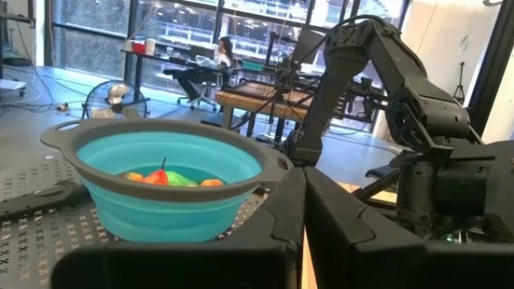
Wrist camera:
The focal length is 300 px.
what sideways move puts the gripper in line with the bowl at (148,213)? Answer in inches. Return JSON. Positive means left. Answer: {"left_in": 4.6}
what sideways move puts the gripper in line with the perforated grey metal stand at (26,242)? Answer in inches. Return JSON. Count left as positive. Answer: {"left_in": 8.9}
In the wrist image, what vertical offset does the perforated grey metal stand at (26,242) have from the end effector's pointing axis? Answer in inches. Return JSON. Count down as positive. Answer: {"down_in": 4.9}
